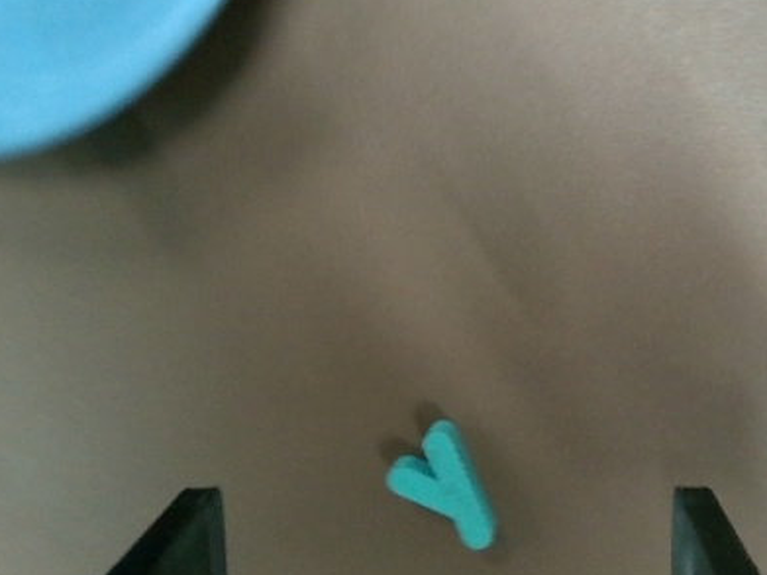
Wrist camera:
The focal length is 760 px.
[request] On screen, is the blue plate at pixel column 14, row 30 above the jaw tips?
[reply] Yes.
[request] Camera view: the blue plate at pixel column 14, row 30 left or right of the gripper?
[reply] Left.
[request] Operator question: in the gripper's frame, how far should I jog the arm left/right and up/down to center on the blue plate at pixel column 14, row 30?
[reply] Left: 12.1 centimetres; up: 10.9 centimetres.
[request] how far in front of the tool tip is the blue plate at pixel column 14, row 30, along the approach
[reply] 4.9 centimetres.
